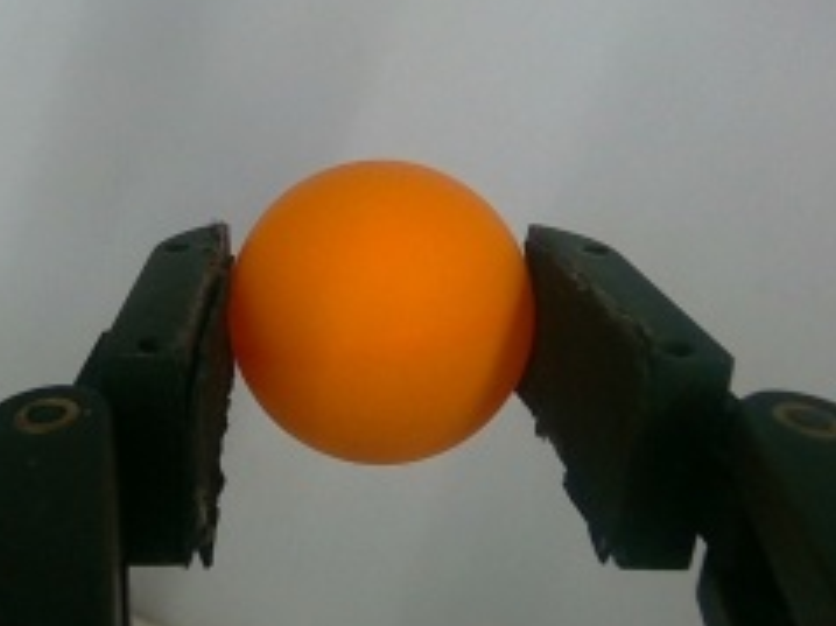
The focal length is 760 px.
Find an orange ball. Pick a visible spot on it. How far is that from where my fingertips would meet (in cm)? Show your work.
Where the fingertips would meet: pixel (376, 288), depth ≈ 11.4 cm
Orange ball: pixel (379, 295), depth ≈ 7.8 cm
Forward = object depth − fingertip depth = 7.8 − 11.4 = -3.6 cm
Right of the fingertips ≈ -0.3 cm
Down from the fingertips ≈ -0.2 cm
Distance = √(forward² + right² + down²) = √((-3.6)² + (-0.3)² + (-0.2)²) = 3.6 cm
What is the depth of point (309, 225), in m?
0.084
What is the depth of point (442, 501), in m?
0.258
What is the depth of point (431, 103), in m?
0.261
